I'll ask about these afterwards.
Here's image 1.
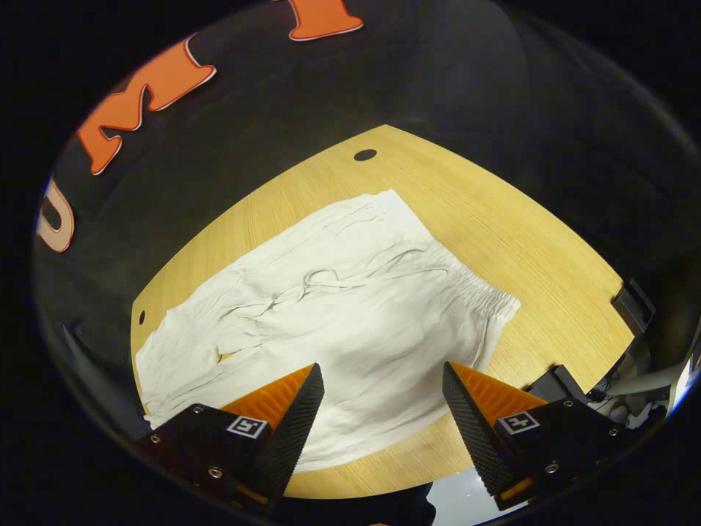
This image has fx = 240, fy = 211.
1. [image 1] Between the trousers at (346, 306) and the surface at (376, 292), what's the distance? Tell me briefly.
The distance is about 3.9 cm.
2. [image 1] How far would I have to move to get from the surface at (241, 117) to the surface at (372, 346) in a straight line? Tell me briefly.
51.1 cm or so.
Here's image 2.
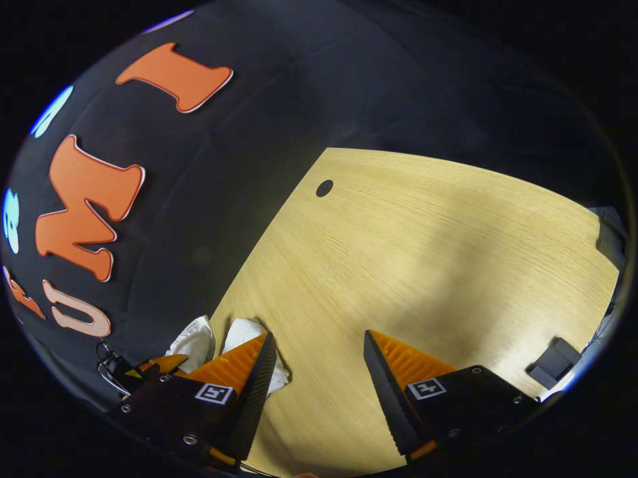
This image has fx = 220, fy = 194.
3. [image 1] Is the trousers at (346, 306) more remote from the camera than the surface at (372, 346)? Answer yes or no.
yes
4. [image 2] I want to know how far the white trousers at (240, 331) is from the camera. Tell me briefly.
Close to 40.7 cm.
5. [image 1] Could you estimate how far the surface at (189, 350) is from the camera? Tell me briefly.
The camera is 32.8 cm from the surface at (189, 350).
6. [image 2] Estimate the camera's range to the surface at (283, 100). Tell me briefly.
I'd say 43.8 cm.
